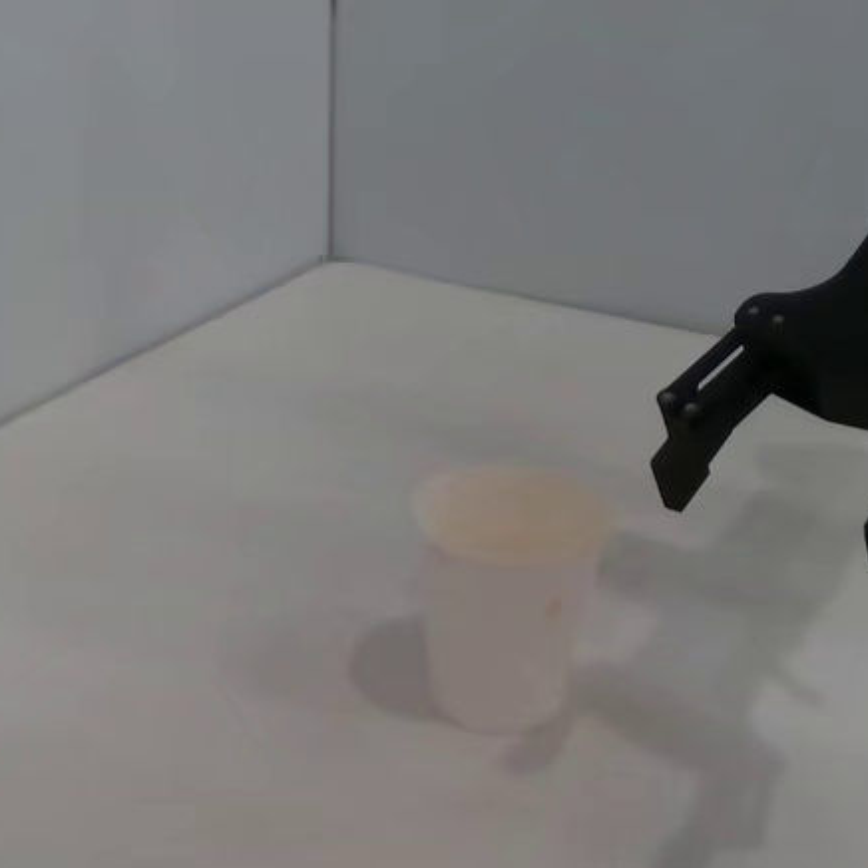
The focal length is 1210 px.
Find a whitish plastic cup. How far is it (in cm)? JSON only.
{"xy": [518, 536], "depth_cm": 45.2}
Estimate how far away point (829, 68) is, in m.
0.74
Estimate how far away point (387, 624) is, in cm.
49.6
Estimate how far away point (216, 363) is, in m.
0.71
